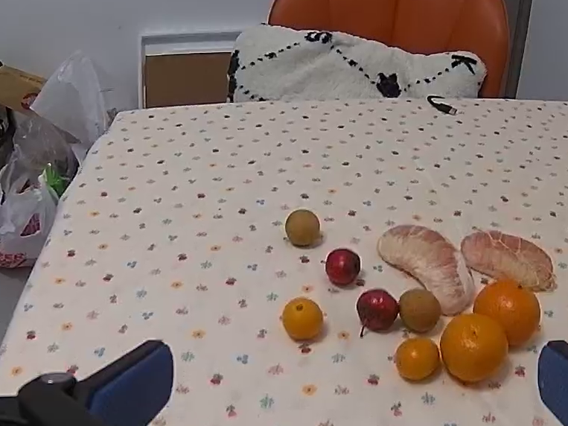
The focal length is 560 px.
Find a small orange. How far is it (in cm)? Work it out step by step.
Pixel: (473, 342)
Edges: (473, 314), (473, 381)
Apparent span = 381 - 314 = 67 px
True span ≈ 3.8 cm
Distance from the camera = focal length × true span / apparent span = 560 × 3.8 / 67 = 31.8 cm
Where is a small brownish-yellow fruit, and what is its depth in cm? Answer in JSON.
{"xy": [420, 309], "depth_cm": 32.8}
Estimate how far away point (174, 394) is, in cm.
27.9
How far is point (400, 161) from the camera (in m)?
0.532
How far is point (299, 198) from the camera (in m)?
0.460
